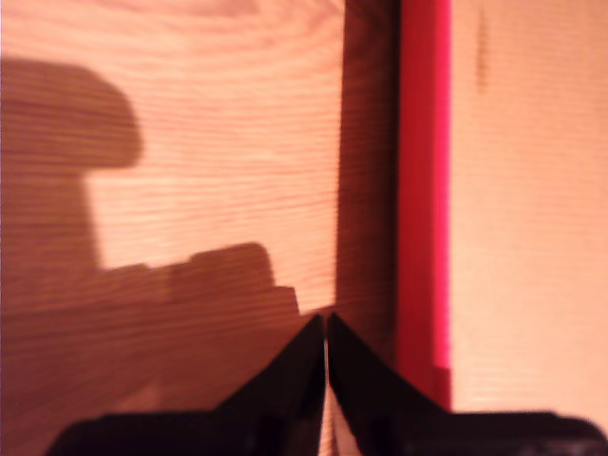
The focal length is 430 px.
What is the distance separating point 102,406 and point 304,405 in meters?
0.070

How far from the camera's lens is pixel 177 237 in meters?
0.141

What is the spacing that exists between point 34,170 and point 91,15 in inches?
2.07

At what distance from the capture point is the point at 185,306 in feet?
0.460

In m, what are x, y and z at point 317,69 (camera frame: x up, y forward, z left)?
(0.070, 0.180, -0.001)

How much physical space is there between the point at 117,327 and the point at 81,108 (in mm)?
66

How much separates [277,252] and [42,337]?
0.078 metres

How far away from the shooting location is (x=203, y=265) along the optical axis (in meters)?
0.145

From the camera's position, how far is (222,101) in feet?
0.509

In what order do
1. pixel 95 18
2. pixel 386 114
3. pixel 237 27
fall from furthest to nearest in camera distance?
pixel 386 114, pixel 237 27, pixel 95 18

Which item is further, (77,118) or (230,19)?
(230,19)

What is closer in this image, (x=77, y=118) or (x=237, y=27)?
(x=77, y=118)

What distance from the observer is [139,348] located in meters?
0.131

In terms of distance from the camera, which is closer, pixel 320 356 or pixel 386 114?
pixel 320 356

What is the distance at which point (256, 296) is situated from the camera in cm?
15.4

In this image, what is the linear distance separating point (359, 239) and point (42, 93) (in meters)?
0.122

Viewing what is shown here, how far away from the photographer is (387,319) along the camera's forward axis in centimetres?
18.9

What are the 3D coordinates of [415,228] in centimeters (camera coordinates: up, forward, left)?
(0.3, 13.6, -3.2)

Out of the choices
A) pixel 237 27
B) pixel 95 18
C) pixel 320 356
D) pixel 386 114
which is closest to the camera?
pixel 320 356

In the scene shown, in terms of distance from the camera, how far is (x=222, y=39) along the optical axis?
0.158 metres

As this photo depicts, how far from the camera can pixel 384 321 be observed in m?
0.188

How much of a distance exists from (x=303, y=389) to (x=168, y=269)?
0.070 meters

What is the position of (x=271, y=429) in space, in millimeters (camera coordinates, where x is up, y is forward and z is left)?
(-29, 65, 7)
